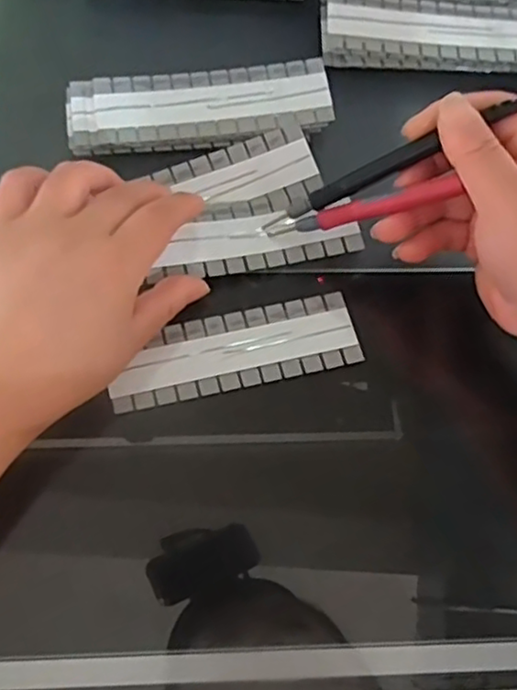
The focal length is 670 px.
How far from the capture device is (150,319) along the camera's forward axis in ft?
1.011

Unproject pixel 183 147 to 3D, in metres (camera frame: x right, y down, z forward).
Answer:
(-0.040, -0.106, 0.360)

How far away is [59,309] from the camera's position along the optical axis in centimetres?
26.6

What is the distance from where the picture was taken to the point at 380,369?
1.019 meters

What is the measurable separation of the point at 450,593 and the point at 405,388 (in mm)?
388

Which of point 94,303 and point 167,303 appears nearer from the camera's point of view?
point 94,303

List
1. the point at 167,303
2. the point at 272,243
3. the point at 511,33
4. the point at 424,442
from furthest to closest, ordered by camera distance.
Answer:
the point at 424,442
the point at 511,33
the point at 272,243
the point at 167,303

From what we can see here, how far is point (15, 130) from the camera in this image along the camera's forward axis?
0.358 meters

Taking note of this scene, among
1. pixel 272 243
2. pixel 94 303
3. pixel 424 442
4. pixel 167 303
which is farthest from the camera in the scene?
pixel 424 442

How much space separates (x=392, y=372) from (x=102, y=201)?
775 mm

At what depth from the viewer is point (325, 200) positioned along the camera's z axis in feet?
1.093

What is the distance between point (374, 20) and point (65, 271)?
24.5 centimetres

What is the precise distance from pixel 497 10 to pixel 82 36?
0.789 ft

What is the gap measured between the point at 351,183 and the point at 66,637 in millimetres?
875

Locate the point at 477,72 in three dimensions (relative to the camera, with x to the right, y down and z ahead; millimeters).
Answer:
(126, -158, 402)

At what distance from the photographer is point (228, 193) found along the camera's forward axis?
1.165ft

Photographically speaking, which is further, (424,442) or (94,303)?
(424,442)

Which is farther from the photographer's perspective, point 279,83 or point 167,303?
point 279,83

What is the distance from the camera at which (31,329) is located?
0.868 feet

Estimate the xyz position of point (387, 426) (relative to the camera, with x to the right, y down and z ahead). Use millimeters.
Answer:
(194, 123, 1040)

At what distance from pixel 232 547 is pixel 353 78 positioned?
433 millimetres

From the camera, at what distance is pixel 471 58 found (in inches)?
15.45

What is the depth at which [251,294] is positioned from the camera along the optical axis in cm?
34.6
